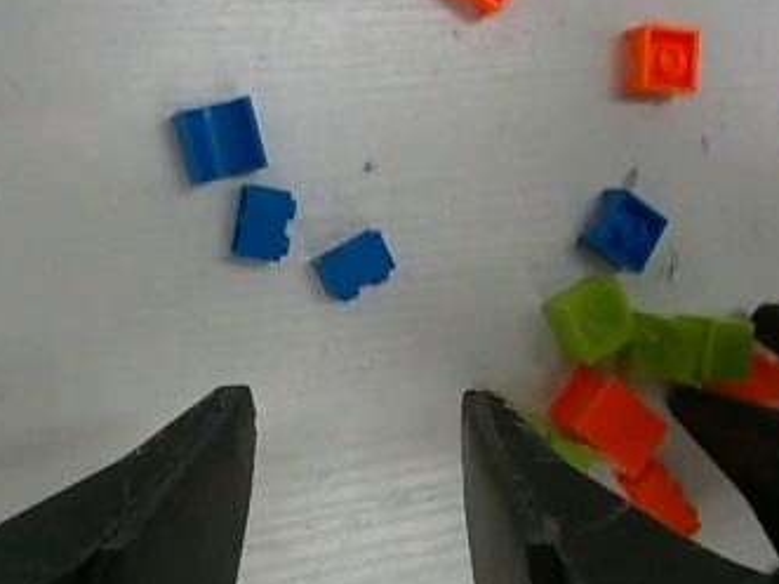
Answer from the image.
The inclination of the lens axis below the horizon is 70°.
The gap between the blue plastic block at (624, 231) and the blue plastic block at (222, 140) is 0.081 metres.
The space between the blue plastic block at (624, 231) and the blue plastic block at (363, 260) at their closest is 0.051 metres.
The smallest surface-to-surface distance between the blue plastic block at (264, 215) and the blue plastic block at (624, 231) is 0.073 metres.
